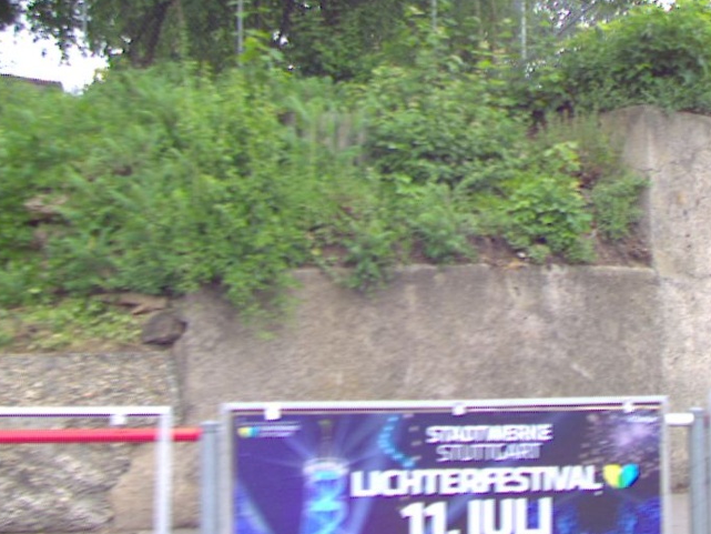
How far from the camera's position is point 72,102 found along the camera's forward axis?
368 inches

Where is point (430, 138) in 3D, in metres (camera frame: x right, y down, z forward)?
(0.62, -1.01, 9.06)

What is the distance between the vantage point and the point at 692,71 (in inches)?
406

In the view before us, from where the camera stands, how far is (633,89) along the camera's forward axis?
10.4 metres

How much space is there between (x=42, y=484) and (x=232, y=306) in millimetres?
1746

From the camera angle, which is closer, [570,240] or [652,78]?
[570,240]

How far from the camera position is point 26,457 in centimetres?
754

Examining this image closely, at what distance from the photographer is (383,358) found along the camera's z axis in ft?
26.5

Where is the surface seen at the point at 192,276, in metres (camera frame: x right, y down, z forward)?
(-1.17, 0.07, 7.95)

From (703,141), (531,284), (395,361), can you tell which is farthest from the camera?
(703,141)

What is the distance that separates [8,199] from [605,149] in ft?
17.1

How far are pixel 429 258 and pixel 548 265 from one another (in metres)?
1.12

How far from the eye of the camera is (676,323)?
377 inches

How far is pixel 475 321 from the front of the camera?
8398 mm

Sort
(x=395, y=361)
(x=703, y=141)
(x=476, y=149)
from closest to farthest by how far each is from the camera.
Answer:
1. (x=395, y=361)
2. (x=476, y=149)
3. (x=703, y=141)

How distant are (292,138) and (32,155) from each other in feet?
7.76

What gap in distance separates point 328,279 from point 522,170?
2.38 metres

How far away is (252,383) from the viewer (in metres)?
7.81

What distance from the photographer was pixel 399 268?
323 inches

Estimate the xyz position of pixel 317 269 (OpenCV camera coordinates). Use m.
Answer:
(-0.27, 0.02, 8.07)

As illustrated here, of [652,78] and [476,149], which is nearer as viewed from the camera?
[476,149]

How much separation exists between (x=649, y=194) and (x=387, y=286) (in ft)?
10.0

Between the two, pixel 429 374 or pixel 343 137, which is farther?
pixel 343 137
